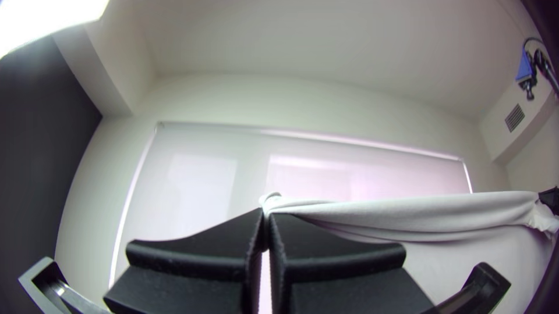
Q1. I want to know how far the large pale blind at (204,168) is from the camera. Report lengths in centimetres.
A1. 87.3 cm

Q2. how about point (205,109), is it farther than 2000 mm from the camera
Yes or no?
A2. no

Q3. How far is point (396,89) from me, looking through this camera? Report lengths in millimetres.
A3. 1008 mm

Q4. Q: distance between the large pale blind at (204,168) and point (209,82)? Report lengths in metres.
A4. 0.617 m

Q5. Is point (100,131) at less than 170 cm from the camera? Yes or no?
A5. yes

